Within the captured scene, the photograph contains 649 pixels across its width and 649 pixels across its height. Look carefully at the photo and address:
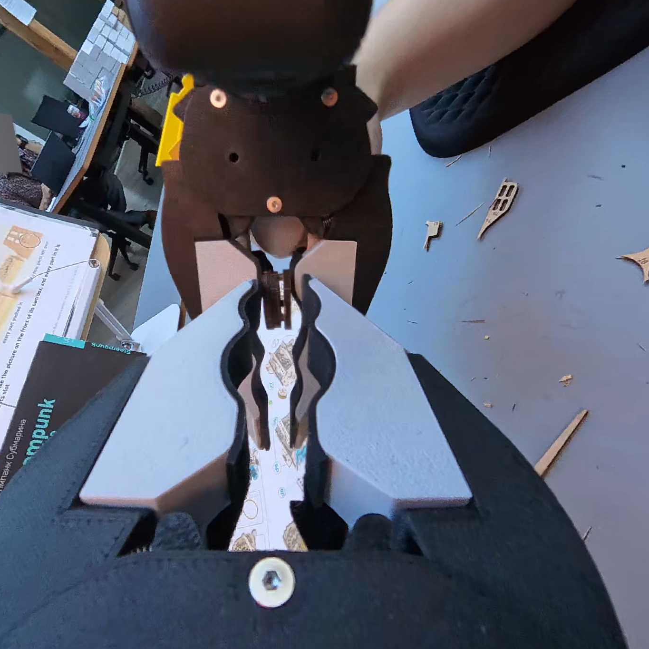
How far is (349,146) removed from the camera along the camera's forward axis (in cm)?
14.2

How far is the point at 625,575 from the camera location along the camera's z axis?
0.189 metres

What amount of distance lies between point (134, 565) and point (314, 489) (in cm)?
3.8

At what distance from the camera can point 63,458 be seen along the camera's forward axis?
0.218ft

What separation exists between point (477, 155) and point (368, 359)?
28.8 cm

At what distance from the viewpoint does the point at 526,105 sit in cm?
29.5

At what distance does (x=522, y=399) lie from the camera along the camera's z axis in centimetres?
23.9

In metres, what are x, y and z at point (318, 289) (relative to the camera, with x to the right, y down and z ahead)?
(-0.003, -0.011, 0.122)

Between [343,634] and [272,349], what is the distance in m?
0.346

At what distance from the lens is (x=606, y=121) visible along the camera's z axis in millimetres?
266

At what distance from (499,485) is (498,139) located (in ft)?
1.034

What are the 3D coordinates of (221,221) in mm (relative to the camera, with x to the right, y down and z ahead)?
(-43, -42, 151)

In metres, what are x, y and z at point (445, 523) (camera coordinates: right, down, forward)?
(0.018, 0.031, 0.064)

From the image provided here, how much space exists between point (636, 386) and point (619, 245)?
0.082m

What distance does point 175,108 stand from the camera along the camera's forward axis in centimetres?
13.5

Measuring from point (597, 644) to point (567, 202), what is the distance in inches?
10.60

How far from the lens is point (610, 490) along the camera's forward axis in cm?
20.1

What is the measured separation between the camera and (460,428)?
8.0 centimetres
